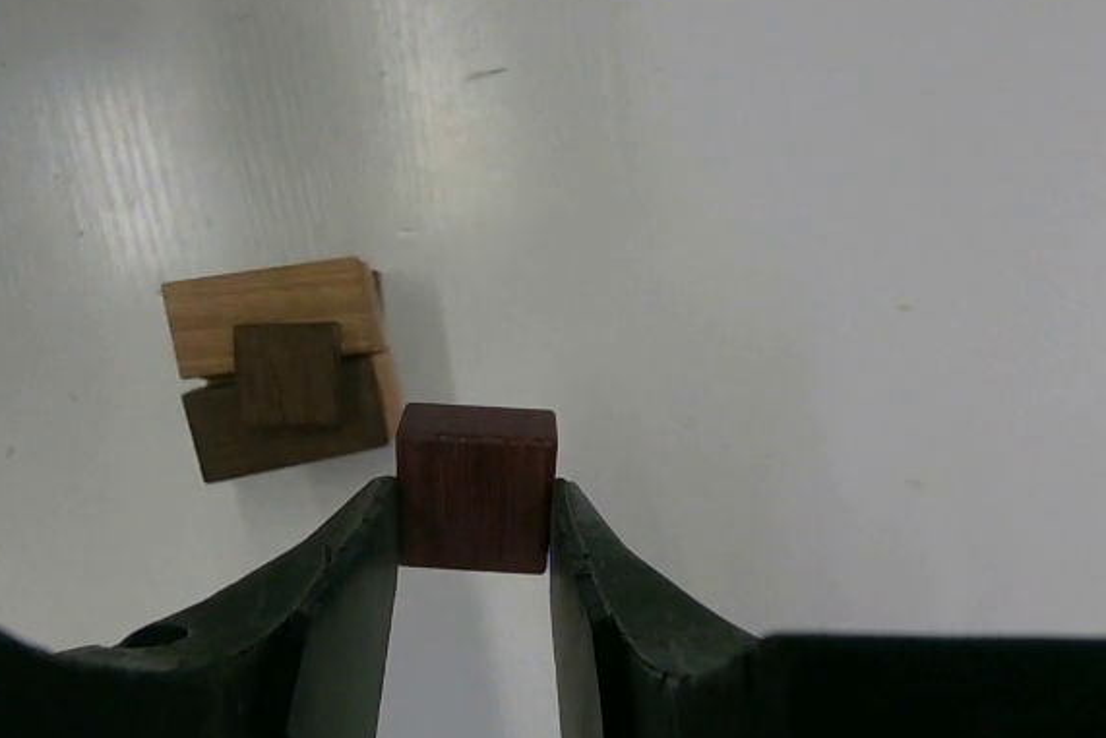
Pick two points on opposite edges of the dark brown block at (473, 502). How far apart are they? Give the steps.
Actual span: about 3.2 cm
Opposite edges: (470, 567), (479, 407)
Span in the image = sqrt((479 - 470)^2 + (567 - 407)^2) = 160 px
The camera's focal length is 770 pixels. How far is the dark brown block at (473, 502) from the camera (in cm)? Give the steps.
Distance = focal length * actual span / span in the image = 770 * 3.2 / 160 = 15.4 cm
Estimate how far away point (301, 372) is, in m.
0.231
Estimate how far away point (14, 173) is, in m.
0.285
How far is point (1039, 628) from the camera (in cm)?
37.5
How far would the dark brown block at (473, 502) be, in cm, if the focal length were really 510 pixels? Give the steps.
Distance = focal length * actual span / span in the image = 510 * 3.2 / 160 = 10.2 cm
